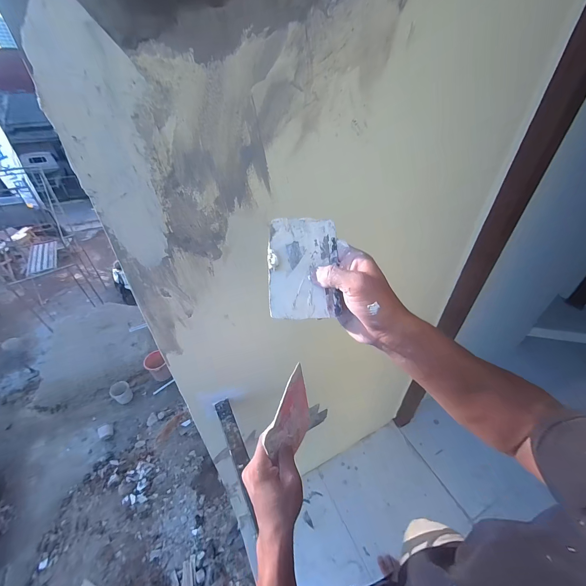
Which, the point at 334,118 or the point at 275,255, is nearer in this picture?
the point at 275,255

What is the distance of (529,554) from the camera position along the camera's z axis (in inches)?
7.52

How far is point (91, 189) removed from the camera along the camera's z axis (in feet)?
1.046

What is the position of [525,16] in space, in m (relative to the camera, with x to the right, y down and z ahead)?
(0.501, -0.595, 0.581)

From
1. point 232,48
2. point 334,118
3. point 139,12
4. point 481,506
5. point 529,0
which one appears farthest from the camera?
point 481,506

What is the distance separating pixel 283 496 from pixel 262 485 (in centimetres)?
3.0

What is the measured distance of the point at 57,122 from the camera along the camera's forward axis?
276 millimetres

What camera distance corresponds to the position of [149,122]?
1.023 ft

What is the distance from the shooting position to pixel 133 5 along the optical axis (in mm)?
259

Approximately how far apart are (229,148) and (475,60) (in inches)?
28.92

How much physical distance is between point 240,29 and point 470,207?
76.2cm

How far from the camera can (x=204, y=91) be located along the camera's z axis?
0.321 m

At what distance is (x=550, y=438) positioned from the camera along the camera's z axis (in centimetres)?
27.8

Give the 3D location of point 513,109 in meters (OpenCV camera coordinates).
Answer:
(0.519, -0.432, 0.635)

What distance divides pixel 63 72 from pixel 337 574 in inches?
63.88

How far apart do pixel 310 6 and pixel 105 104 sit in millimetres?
267

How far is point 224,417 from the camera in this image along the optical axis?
638 millimetres

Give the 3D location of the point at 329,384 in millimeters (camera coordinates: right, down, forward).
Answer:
(201, 501, 1482)

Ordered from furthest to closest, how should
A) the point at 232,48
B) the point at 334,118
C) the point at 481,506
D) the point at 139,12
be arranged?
the point at 481,506 → the point at 334,118 → the point at 232,48 → the point at 139,12

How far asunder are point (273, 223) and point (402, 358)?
214 millimetres

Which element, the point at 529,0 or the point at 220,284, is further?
the point at 529,0

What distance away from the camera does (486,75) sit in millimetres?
664
